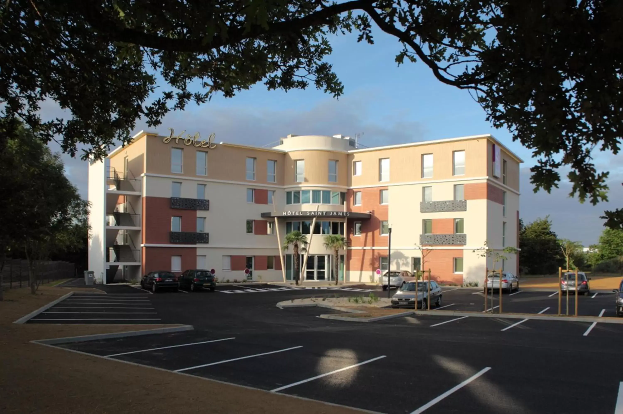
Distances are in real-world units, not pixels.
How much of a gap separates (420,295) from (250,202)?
2717 cm

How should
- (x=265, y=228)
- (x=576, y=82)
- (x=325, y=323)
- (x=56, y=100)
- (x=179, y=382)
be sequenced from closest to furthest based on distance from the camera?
(x=576, y=82) < (x=179, y=382) < (x=56, y=100) < (x=325, y=323) < (x=265, y=228)

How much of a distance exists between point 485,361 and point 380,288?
103 ft

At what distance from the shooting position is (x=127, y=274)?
4662 centimetres

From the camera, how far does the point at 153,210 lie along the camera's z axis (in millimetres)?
43812

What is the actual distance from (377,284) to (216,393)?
4026 centimetres

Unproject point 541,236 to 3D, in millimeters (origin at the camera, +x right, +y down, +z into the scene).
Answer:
(27677, 3580, 63688)

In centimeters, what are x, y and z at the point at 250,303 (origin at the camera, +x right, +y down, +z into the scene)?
(-323, 516, 2822)

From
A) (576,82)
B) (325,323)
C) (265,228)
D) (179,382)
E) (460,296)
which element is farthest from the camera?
(265,228)

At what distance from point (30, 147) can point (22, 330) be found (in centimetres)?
1265

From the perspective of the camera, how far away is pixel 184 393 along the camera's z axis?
800 centimetres

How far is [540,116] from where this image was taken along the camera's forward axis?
5.09 m

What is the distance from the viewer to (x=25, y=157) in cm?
2394

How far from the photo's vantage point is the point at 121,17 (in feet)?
30.8

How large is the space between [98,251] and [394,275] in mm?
25967

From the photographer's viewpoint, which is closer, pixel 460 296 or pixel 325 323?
pixel 325 323

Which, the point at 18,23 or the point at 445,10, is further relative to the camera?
the point at 18,23

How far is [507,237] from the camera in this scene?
50.2 metres

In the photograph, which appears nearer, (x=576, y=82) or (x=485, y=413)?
(x=576, y=82)

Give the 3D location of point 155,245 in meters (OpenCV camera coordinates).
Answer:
(-12.83, 3.16, 43.47)

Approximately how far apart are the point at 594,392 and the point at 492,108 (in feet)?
18.2

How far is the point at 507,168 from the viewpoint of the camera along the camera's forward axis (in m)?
51.3

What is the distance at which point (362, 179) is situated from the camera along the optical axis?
5138 centimetres
